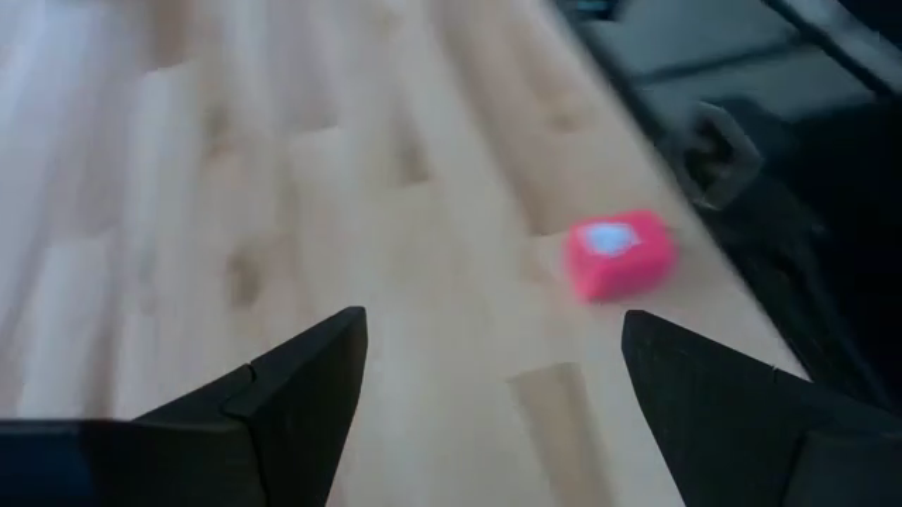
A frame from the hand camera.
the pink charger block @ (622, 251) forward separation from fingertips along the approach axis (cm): 10.3
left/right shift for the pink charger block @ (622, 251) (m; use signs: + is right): 0.067
